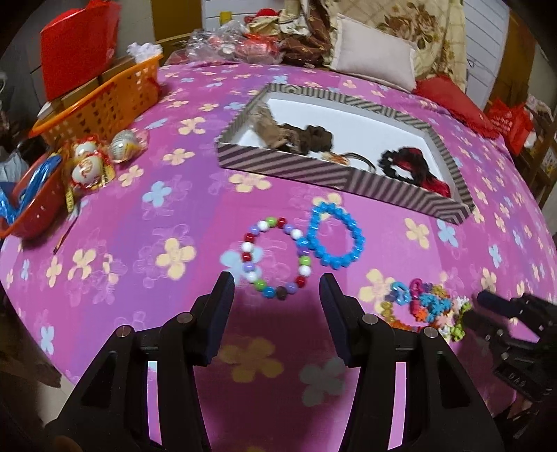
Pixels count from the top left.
**I need the actual distance from the striped box @ (x=324, y=170) to the point at (x=216, y=56), not the on-screen one.**
Approximately 0.757 m

**How far off is the point at (x=342, y=364) from whoever took this picture?**
Approximately 0.132 m

**what is distance of the striped box @ (x=324, y=170) to the camera**
Approximately 0.212 m

**Tell me how much more distant the point at (x=216, y=56) is than the point at (x=397, y=139).**
Approximately 0.288 m

